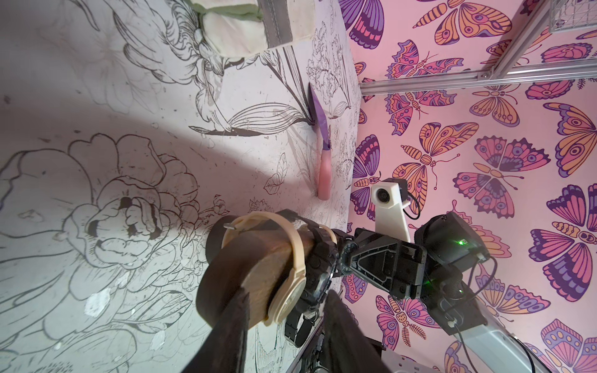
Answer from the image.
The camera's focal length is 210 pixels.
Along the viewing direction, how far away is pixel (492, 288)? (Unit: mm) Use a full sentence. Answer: The estimated depth of pixel (492, 288) from the camera is 626 millimeters.
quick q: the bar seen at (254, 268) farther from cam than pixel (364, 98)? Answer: no
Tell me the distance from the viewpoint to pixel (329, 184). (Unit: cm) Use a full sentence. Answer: The z-distance from the camera to pixel (329, 184) is 42.8 centimeters.
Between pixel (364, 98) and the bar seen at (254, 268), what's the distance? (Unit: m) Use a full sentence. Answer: A straight line from pixel (364, 98) to the bar seen at (254, 268) would be 0.900 meters long.
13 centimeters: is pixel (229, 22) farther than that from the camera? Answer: yes
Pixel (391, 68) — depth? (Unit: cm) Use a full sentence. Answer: From the lens, pixel (391, 68) is about 72.2 centimeters away.
